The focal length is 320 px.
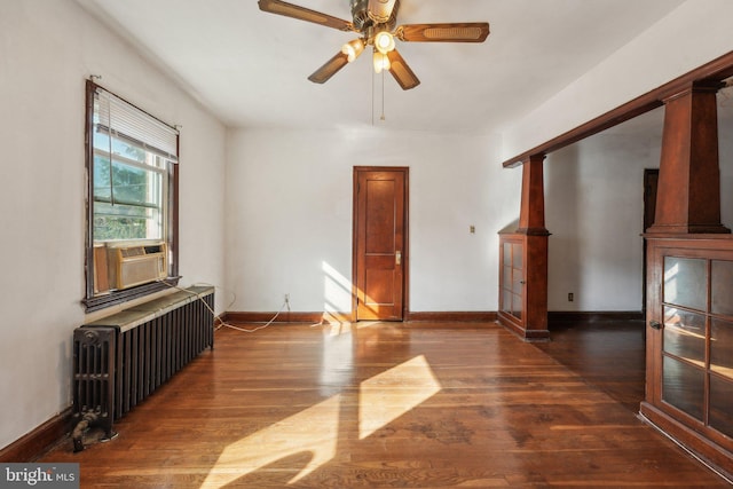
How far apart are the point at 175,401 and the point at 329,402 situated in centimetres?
116

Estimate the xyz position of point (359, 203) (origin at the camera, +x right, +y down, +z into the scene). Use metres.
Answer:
(-0.11, -0.59, 4.61)

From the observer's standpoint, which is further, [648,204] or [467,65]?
[648,204]

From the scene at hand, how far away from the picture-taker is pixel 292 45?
2.48 m

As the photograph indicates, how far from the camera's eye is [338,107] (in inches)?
145

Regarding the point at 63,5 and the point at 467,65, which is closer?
the point at 63,5

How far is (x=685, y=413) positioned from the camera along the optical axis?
1947 mm

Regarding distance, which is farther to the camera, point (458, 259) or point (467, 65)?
point (458, 259)

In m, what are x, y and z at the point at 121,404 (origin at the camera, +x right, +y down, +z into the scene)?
(-1.63, 1.07, 2.14)

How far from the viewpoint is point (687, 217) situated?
6.32ft

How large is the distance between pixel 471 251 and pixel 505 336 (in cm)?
126

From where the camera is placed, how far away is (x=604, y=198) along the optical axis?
4594 mm

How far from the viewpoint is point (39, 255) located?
1826 millimetres

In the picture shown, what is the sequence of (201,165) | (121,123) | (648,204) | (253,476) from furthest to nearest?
(648,204)
(201,165)
(121,123)
(253,476)

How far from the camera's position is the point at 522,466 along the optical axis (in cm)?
178

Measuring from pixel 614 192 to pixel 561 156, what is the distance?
3.02ft

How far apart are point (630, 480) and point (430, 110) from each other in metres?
3.56

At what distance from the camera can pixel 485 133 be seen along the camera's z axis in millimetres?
4629

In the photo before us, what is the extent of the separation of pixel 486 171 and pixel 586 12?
105 inches

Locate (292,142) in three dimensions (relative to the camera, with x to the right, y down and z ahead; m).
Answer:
(-1.05, -1.45, 4.56)

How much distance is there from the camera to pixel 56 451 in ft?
6.08

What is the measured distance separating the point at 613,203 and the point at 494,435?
414cm

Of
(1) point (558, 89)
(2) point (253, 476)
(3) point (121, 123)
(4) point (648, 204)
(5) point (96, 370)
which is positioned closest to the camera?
(2) point (253, 476)
